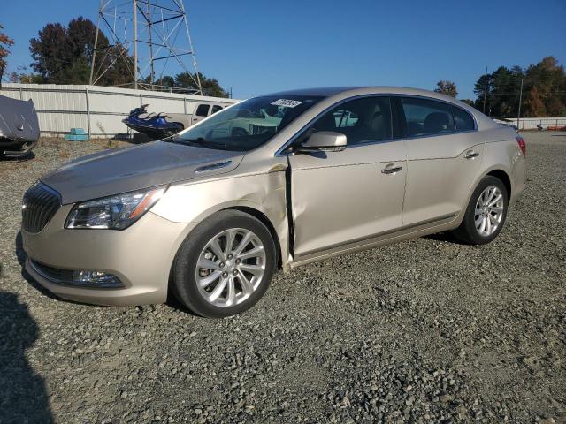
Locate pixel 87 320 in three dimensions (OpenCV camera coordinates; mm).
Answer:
(-1383, 765, 3307)

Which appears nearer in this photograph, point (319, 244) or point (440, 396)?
point (440, 396)

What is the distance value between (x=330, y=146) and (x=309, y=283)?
123cm

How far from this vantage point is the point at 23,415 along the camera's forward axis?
7.52 ft

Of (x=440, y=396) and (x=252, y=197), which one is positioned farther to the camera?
(x=252, y=197)

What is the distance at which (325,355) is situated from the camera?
2883 mm

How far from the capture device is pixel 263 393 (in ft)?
8.22

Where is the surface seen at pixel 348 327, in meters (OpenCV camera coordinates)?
(0.45, 0.80, 3.25)

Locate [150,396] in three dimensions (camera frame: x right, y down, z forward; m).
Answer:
(-0.70, 0.98, 2.48)

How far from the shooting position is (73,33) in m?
74.5

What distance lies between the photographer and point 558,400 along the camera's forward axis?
8.11 feet

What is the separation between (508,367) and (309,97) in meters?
2.61

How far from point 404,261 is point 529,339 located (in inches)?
62.6

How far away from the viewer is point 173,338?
121 inches

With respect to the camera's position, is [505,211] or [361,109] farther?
[505,211]

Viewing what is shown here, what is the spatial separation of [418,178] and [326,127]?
1040mm

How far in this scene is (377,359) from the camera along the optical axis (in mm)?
2834

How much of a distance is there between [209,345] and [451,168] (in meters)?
2.93

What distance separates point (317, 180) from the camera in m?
3.65

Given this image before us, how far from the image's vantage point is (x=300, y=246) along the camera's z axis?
12.0 feet

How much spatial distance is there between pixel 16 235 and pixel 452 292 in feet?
15.1

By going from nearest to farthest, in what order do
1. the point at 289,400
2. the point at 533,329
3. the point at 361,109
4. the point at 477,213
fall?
the point at 289,400, the point at 533,329, the point at 361,109, the point at 477,213

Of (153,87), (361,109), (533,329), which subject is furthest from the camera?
(153,87)
